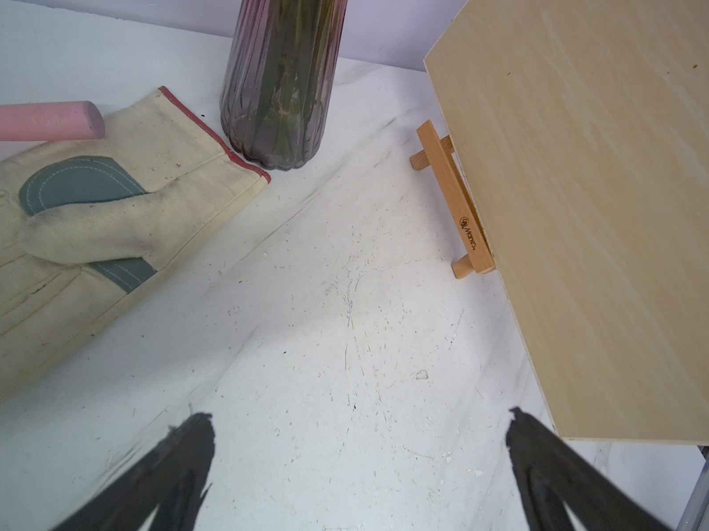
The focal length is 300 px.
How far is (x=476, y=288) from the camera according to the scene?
1.224 feet

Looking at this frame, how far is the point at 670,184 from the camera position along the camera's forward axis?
185 millimetres

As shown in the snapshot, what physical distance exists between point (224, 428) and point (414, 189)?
1.063 ft

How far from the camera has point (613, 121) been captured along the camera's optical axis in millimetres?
208

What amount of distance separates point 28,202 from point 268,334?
19.0 cm

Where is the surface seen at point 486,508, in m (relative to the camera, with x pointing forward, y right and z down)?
(0.272, 0.122, 0.210)

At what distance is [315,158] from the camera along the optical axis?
1.154 feet

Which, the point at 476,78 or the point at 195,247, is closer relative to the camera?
the point at 195,247

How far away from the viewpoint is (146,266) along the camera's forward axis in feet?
0.76

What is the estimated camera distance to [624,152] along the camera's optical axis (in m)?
0.20

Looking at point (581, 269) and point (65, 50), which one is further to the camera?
point (65, 50)

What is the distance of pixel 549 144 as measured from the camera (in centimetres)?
24.5

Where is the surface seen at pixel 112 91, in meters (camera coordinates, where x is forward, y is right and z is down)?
(0.285, -0.224, -0.152)

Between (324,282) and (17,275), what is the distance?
208 mm

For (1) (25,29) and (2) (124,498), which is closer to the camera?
(2) (124,498)

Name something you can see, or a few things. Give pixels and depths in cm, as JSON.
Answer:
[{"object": "cream canvas work glove", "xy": [62, 258], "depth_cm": 20.8}]

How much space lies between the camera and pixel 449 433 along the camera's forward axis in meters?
0.29

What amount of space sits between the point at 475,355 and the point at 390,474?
0.15 meters
